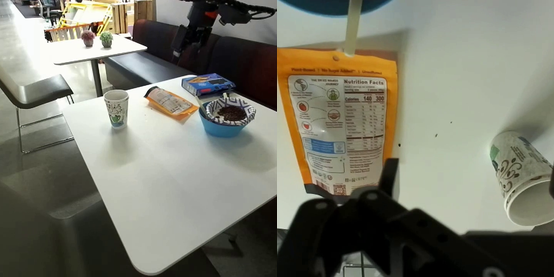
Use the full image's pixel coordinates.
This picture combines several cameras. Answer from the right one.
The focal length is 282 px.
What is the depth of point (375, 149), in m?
0.381
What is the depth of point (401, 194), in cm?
48.3
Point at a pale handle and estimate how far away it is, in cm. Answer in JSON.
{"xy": [352, 32], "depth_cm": 24.5}
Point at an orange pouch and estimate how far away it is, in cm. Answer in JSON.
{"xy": [341, 127], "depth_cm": 35.7}
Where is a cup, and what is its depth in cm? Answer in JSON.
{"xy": [515, 166], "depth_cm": 36.4}
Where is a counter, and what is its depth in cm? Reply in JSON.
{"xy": [441, 88], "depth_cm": 37.8}
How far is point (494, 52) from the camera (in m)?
0.357
